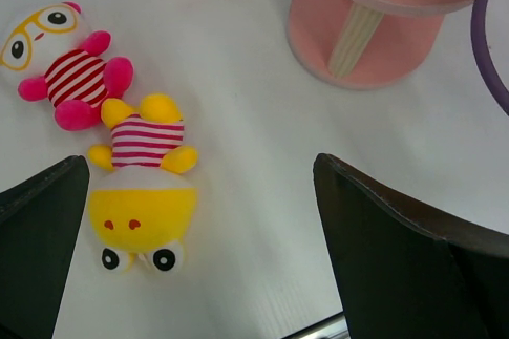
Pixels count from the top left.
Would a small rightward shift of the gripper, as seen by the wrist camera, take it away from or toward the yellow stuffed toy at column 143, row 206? away from
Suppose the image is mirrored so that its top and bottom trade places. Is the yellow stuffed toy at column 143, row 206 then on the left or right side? left
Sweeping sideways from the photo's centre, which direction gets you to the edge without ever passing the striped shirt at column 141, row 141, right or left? right
